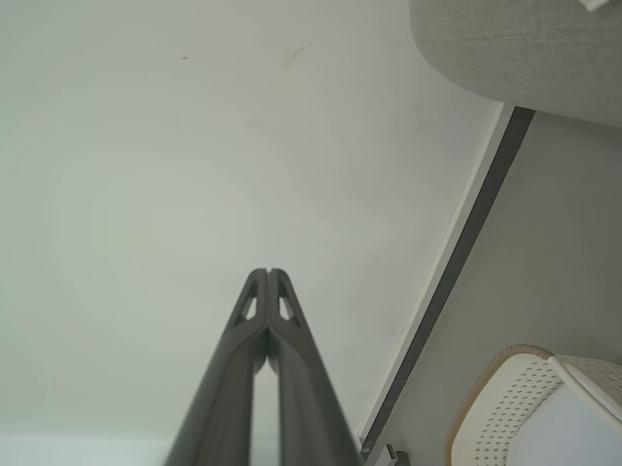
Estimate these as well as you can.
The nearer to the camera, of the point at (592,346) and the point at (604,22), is the point at (604,22).
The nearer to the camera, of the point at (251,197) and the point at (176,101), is the point at (176,101).
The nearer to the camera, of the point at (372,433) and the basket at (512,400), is the basket at (512,400).
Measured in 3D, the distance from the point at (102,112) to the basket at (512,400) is 30.3 inches.
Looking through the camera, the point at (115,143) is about 19.7 inches away.
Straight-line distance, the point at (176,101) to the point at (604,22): 19.3 inches.
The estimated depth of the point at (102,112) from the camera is 18.8 inches.
